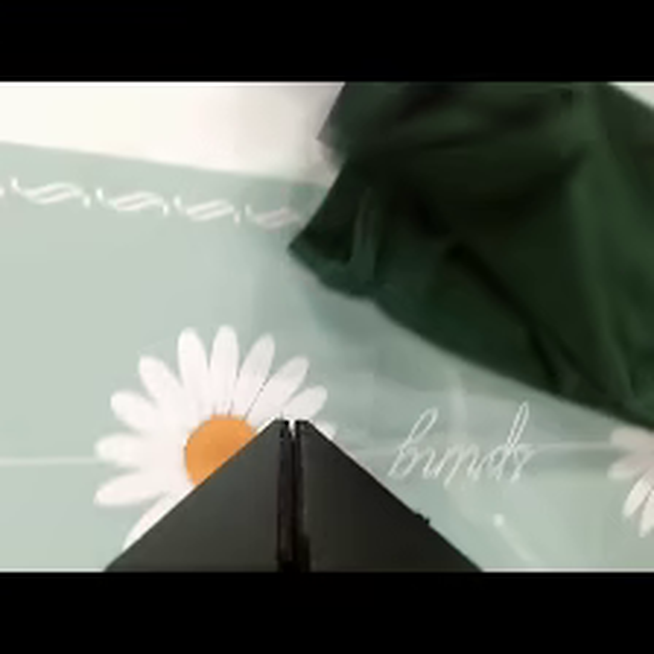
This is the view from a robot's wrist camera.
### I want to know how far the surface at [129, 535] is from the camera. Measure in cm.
32.5

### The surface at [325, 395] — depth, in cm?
36.3

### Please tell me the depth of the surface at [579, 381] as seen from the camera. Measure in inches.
16.9

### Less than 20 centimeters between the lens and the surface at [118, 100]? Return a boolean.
false

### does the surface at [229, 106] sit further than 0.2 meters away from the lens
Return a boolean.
true

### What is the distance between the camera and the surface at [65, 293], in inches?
12.2

